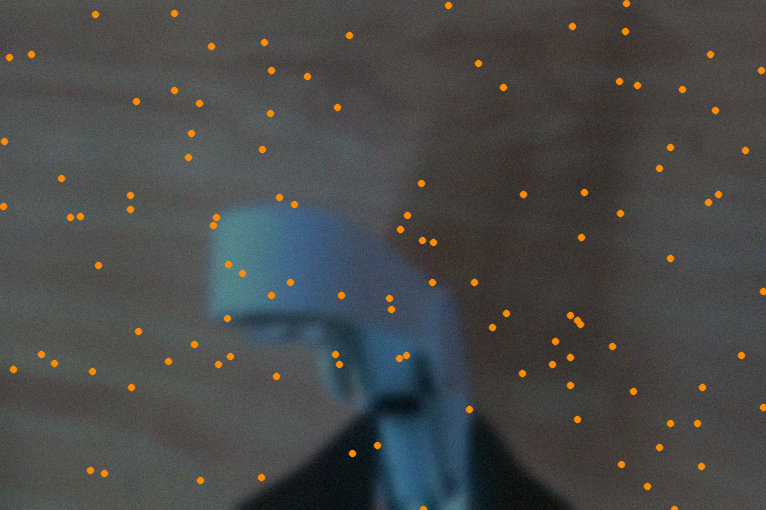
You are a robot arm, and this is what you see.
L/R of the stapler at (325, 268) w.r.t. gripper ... left
